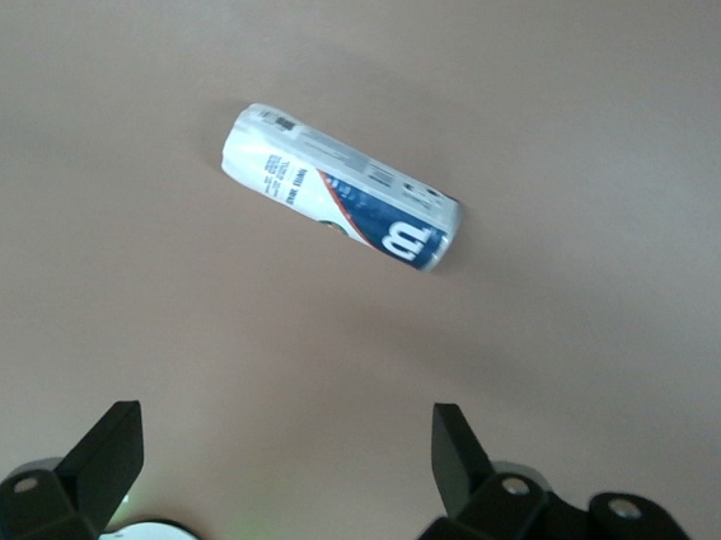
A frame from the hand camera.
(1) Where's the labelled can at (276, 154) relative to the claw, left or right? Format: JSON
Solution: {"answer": "left"}
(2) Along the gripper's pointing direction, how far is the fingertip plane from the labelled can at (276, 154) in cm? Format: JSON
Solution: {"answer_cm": 27.6}
